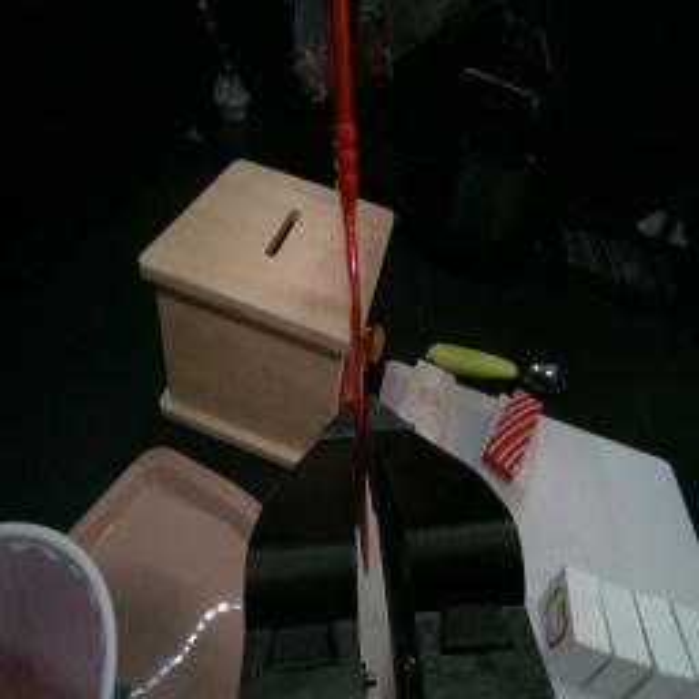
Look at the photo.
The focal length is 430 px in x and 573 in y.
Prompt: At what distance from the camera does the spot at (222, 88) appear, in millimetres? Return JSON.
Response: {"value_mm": 681}

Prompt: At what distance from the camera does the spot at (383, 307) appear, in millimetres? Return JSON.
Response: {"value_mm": 466}

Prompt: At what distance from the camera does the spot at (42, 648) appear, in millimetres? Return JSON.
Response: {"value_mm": 181}

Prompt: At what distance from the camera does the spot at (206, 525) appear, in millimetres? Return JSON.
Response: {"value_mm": 286}

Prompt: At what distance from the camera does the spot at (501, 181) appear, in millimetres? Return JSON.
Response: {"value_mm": 519}

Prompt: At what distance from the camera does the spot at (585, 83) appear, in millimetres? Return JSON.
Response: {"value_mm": 621}

